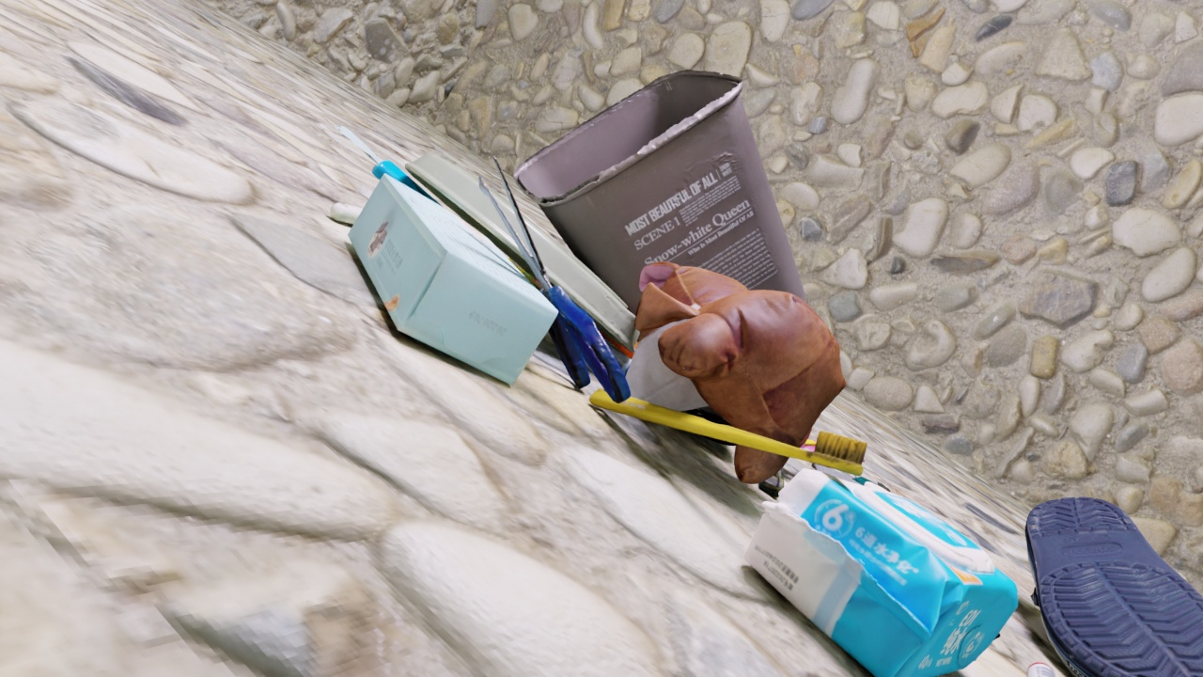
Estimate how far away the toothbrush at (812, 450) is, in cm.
46.4
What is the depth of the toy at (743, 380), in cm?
57.1
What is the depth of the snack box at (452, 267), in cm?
51.3
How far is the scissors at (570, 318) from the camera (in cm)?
49.8
